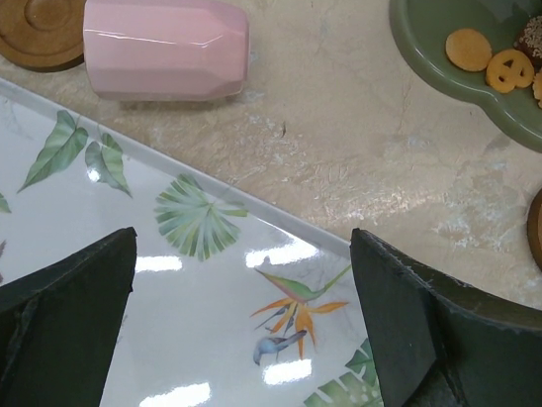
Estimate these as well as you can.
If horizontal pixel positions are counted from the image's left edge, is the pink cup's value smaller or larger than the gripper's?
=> smaller
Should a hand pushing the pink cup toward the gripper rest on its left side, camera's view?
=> yes
